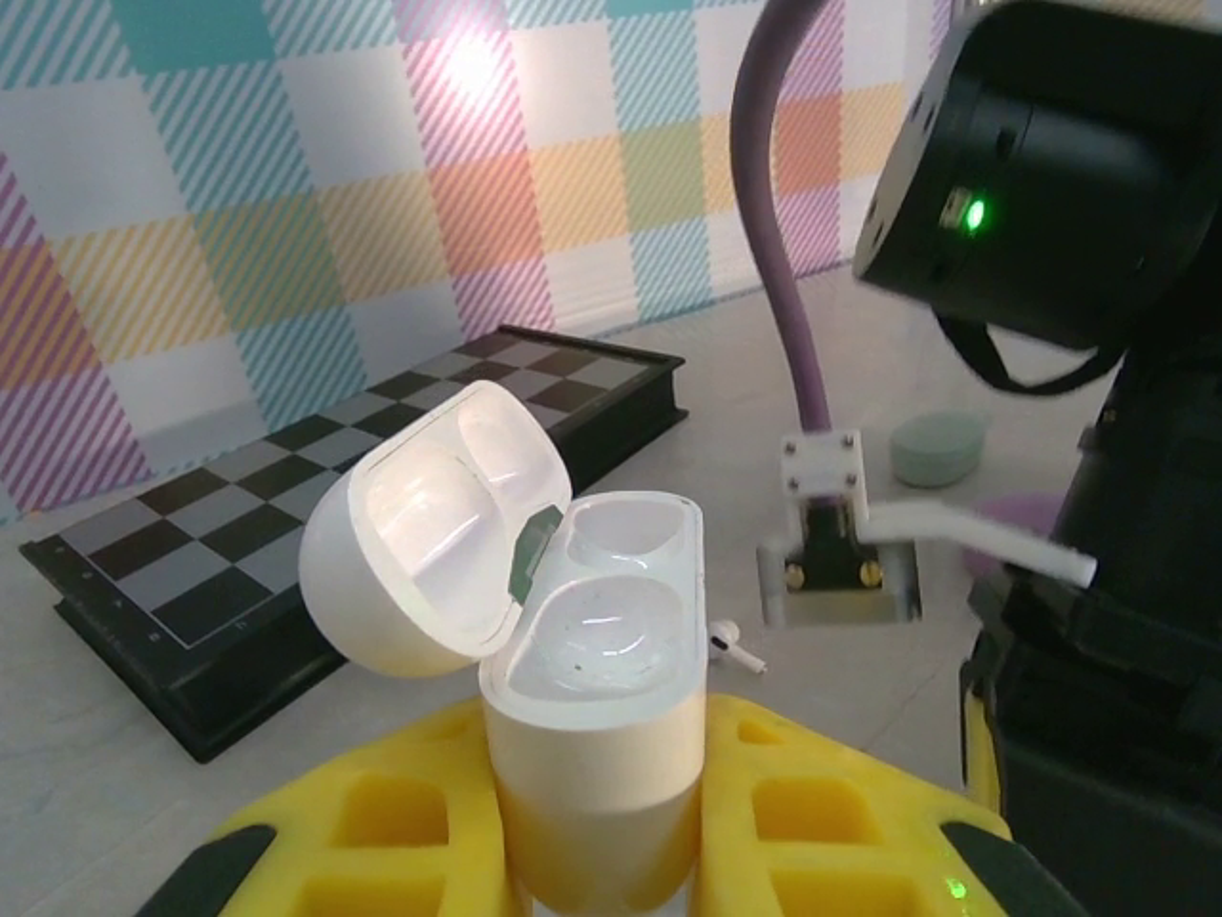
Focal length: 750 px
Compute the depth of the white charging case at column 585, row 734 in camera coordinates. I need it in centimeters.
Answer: 5.9 cm
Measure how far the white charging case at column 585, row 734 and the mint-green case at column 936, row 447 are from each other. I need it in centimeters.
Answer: 39.4 cm
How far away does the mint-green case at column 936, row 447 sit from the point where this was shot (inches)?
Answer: 16.0 in
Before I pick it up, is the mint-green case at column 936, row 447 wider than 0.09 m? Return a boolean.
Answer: False
